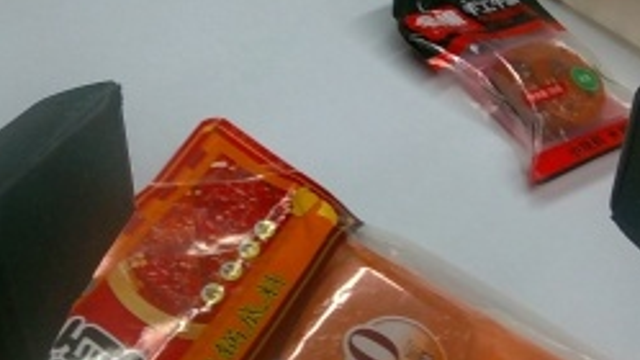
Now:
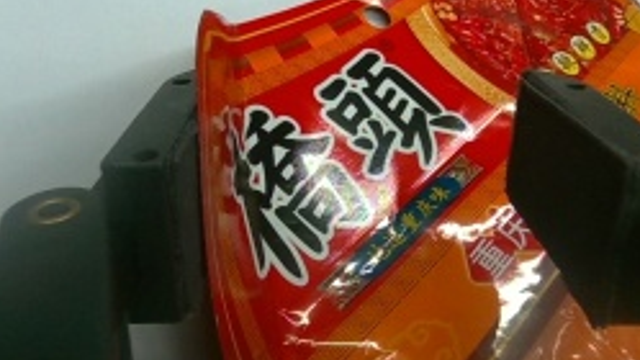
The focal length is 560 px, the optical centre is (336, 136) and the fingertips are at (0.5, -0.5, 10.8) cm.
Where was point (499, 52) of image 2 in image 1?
[177, 282]
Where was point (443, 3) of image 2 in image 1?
[136, 253]
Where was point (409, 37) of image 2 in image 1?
[108, 294]
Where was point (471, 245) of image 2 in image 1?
out of view
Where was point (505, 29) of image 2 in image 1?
[184, 258]
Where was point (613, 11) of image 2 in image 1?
[281, 202]
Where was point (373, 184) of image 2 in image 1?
out of view
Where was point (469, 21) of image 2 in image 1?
[156, 262]
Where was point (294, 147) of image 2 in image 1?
out of view
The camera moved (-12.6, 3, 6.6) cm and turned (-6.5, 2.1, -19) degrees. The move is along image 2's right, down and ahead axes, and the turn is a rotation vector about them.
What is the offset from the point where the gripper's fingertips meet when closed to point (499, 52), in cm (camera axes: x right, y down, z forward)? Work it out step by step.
In image 1: (177, 282)
Lens distortion: small
Without the rotation = (177, 282) rotated by (6.5, -2.1, 19) degrees = (129, 156)
Parallax in x = 129 - 499 = -370 px
Pixels from centre = 129 - 336 = -207 px
Depth = (focal length * move right - pixels from centre * move ahead) / parallax = (560 * (-12.6) - (-207) * 6.6) / (-370) = (-7056 - (-1366.2)) / (-370) = -5689.8 / (-370) = 15.4 cm
Right of the camera = (x - centre x) * depth / focal length = (499 - 336) * 15.4 / 560 = 4.5 cm
Down from the camera = (y - centre y) * depth / focal length = (52 - 136) * 15.4 / 560 = -2.3 cm
From the fingertips = (right, down, depth) - fingertips = (4.5, -2.3, 15.4) - (0.5, -0.5, 10.8) = (4.0, -1.8, 4.6) cm
If I closed now, would that point be between the fingertips? no
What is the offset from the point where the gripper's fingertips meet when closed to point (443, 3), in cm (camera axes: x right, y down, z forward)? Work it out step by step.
In image 1: (136, 253)
Lens distortion: small
Without the rotation = (136, 253) rotated by (6.5, -2.1, 19) degrees = (98, 116)
Parallax in x = 98 - 443 = -345 px
Pixels from centre = 98 - 336 = -238 px
Depth = (focal length * move right - pixels from centre * move ahead) / parallax = (560 * (-12.6) - (-238) * 6.6) / (-345) = (-7056 - (-1570.8)) / (-345) = -5485.2 / (-345) = 15.9 cm
Right of the camera = (x - centre x) * depth / focal length = (443 - 336) * 15.9 / 560 = 3.0 cm
Down from the camera = (y - centre y) * depth / focal length = (3 - 136) * 15.9 / 560 = -3.8 cm
From the fingertips = (right, down, depth) - fingertips = (3.0, -3.8, 15.9) - (0.5, -0.5, 10.8) = (2.5, -3.3, 5.1) cm
If I closed now, would that point be between the fingertips? no
